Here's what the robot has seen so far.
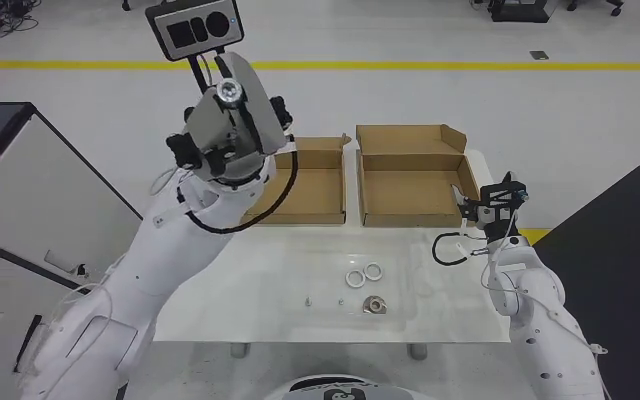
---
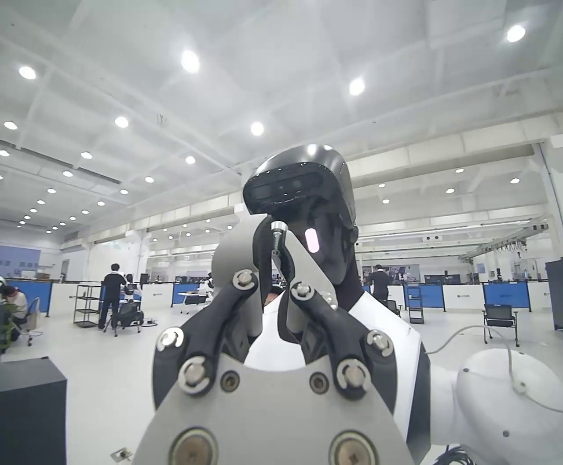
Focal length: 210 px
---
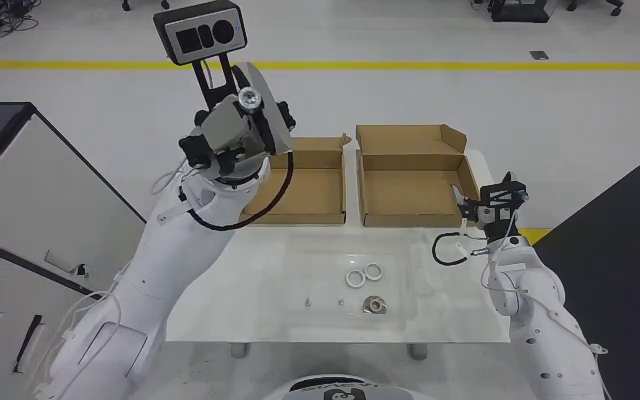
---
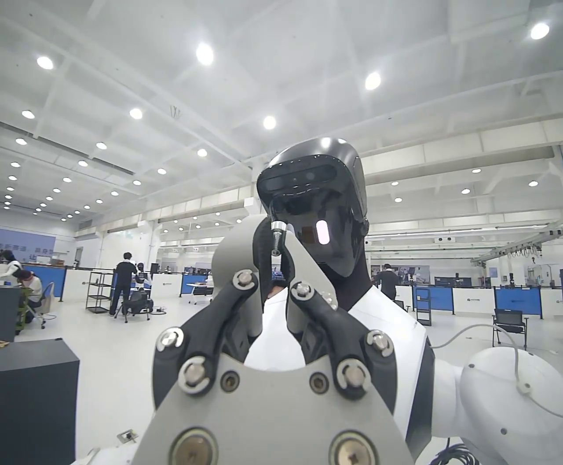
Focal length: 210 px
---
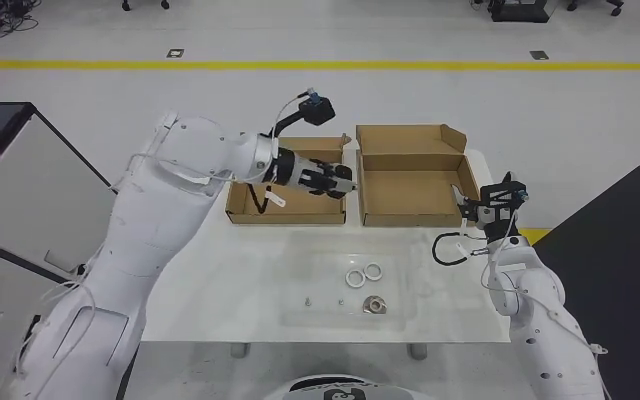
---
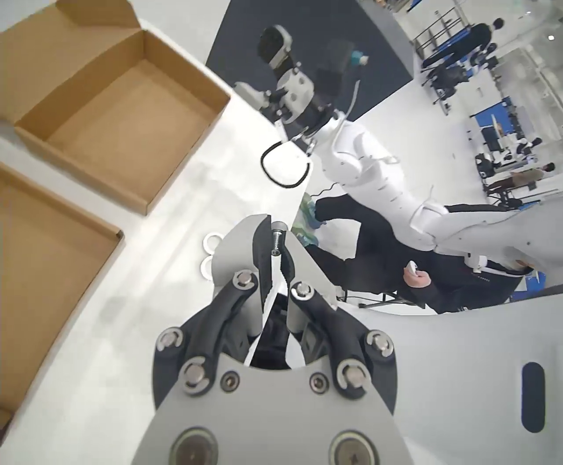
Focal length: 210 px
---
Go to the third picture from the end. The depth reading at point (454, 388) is 0.8 feet.
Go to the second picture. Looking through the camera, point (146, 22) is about 7.6 feet away.
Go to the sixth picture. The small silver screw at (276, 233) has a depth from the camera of 0.4 feet.
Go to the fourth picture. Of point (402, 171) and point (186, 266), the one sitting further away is point (186, 266).
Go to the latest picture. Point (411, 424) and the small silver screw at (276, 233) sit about 1.2 feet from each other.
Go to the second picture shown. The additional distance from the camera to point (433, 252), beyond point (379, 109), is 9.7 feet.
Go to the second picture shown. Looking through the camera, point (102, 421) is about 6.0 feet away.
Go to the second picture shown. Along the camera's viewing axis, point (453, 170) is 15.3 feet out.
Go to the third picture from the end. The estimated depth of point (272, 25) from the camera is 7.9 feet.
